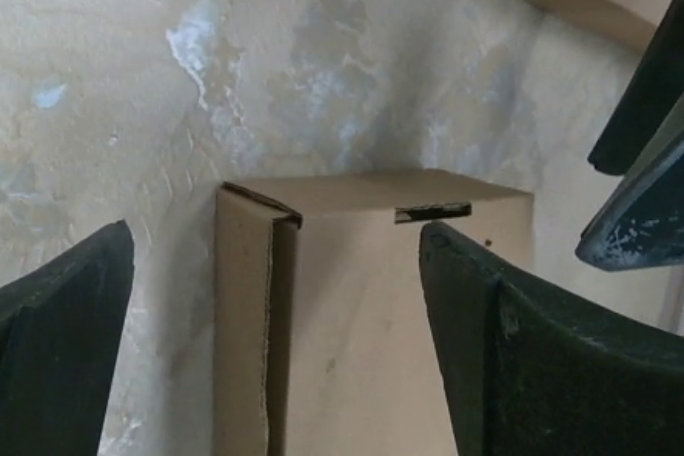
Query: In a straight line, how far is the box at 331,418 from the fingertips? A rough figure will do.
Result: about 2 inches
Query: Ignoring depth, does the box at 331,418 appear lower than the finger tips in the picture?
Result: yes
